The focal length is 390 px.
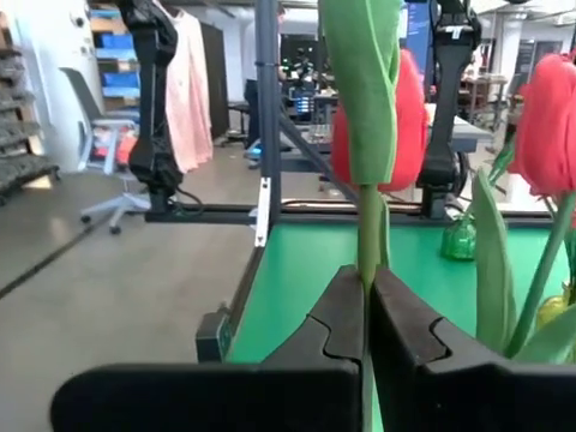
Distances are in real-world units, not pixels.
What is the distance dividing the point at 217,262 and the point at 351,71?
2577mm

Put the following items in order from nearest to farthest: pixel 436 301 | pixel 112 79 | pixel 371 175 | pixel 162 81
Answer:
pixel 371 175, pixel 436 301, pixel 162 81, pixel 112 79

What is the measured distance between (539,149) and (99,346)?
2052mm

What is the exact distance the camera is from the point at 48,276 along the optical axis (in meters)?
2.46

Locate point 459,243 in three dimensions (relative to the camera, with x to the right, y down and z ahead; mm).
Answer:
(314, 50, 688)

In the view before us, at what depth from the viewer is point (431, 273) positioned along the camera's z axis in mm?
674

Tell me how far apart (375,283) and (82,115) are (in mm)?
3206

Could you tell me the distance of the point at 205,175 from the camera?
14.564ft

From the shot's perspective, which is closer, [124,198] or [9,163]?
[124,198]

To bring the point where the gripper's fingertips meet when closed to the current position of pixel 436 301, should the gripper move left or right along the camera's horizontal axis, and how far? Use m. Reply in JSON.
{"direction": "right", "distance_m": 0.210}

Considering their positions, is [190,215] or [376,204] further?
[190,215]

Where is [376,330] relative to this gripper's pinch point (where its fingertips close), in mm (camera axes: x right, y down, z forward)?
(-2, 6, -22)

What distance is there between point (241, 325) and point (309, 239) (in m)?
0.32

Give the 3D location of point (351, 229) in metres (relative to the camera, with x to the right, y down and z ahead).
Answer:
(0.144, 0.032, 0.877)

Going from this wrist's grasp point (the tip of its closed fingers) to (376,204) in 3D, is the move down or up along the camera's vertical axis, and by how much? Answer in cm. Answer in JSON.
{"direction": "up", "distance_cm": 2.3}

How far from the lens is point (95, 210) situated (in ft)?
11.01

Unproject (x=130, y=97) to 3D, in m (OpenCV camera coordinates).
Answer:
(-1.977, -1.493, 5.165)

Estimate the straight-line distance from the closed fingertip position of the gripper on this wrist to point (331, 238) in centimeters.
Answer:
73.5

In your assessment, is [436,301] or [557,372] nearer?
[557,372]

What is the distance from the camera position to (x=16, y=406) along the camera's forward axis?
1.53 metres

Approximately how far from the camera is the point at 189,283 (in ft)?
7.69

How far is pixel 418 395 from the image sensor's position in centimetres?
5.9

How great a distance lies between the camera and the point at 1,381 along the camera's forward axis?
165.7 centimetres

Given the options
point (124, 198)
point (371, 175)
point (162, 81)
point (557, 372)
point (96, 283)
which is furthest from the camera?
point (124, 198)

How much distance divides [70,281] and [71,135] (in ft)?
7.67

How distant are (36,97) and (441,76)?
440.3 cm

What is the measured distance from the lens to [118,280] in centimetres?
239.7
